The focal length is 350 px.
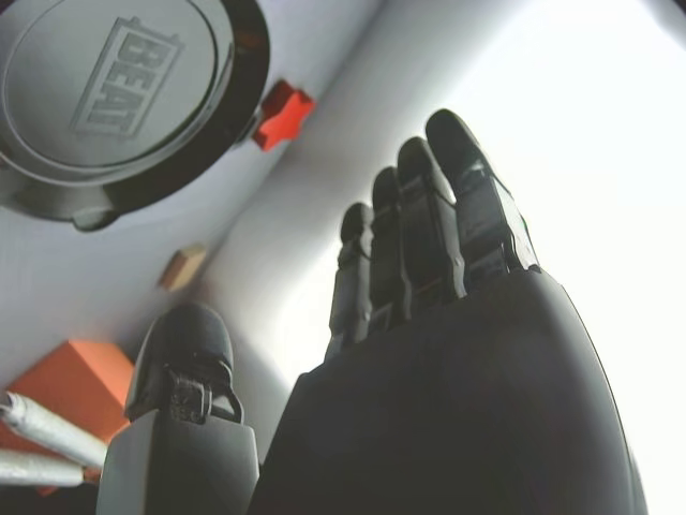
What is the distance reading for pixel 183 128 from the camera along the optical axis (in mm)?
241

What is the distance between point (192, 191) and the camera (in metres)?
0.312

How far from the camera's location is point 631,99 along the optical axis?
0.952 feet

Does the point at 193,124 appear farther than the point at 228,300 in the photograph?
No

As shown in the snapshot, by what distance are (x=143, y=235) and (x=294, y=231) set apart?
0.536ft

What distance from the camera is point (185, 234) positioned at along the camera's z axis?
36.6 centimetres

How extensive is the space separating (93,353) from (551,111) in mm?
513

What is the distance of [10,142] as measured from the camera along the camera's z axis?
0.157 metres

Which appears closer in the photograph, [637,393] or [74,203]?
[74,203]

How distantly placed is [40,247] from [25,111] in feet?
0.367

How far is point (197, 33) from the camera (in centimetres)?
19.1

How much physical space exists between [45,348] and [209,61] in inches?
12.13

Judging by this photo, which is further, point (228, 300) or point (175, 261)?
point (228, 300)

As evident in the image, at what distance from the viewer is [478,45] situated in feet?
1.006

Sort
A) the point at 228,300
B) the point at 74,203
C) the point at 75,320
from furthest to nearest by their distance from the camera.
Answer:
1. the point at 228,300
2. the point at 75,320
3. the point at 74,203

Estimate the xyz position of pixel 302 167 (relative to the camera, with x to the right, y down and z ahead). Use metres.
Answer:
(-0.072, -0.119, 0.396)

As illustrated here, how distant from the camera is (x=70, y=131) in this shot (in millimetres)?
179

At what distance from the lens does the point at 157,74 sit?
19.2cm

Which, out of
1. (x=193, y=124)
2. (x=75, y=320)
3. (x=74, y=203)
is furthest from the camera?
(x=75, y=320)

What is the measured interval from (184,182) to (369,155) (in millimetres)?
185

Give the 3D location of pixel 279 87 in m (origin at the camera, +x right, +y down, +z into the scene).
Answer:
(-0.071, -0.151, 0.286)

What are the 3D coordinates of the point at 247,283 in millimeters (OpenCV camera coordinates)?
(-163, 13, 480)

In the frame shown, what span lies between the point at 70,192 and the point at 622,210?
42.3 centimetres
